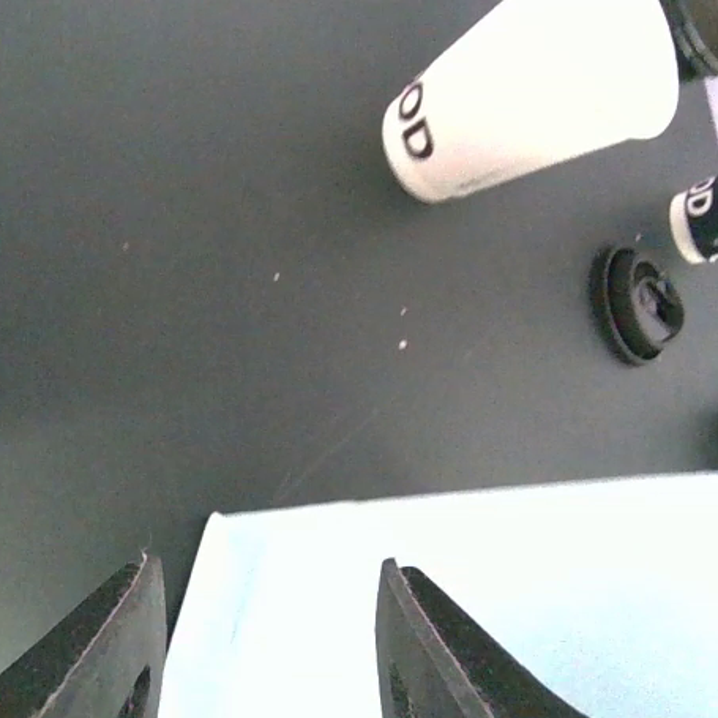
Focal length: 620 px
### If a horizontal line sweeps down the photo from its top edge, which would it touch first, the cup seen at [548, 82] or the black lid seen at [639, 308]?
The cup.

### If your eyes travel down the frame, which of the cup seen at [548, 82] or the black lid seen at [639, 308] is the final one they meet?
The black lid.

